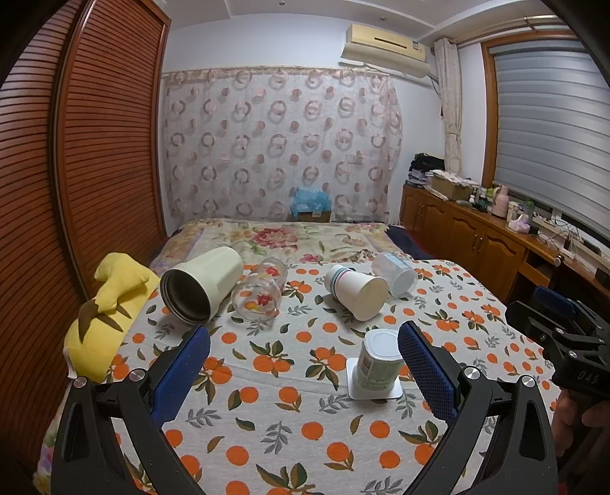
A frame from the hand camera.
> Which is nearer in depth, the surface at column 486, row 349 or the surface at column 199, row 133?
surface at column 486, row 349
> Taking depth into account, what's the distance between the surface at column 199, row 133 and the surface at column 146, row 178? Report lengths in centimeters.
111
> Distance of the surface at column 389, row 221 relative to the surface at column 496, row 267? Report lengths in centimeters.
141
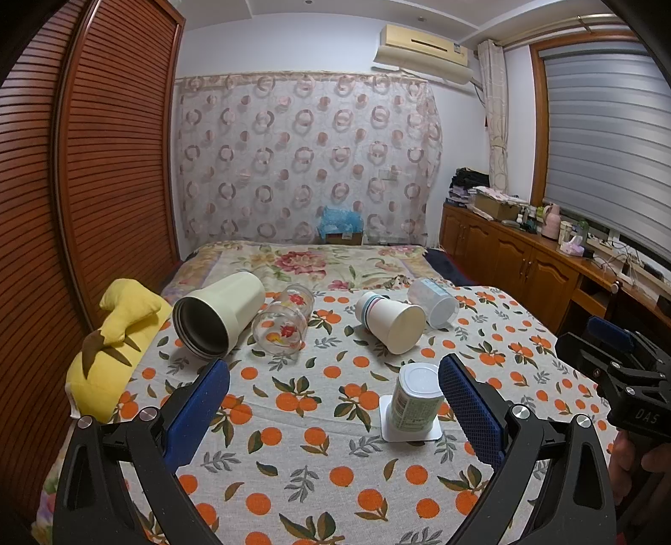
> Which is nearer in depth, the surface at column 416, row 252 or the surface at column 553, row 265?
surface at column 553, row 265
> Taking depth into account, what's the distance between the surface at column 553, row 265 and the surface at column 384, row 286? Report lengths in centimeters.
103
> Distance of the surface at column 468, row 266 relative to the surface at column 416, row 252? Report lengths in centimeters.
71
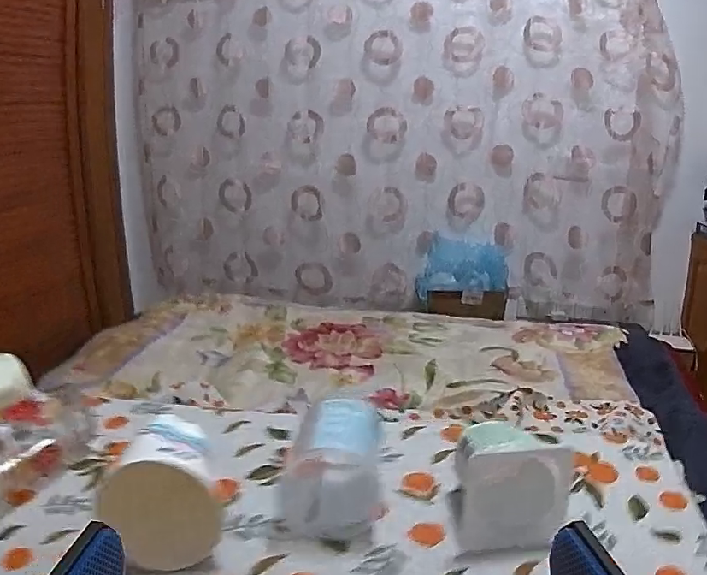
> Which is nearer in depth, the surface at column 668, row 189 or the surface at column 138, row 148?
surface at column 668, row 189
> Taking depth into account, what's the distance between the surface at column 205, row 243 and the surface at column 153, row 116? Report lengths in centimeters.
65
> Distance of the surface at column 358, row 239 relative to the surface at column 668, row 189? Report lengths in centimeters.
134
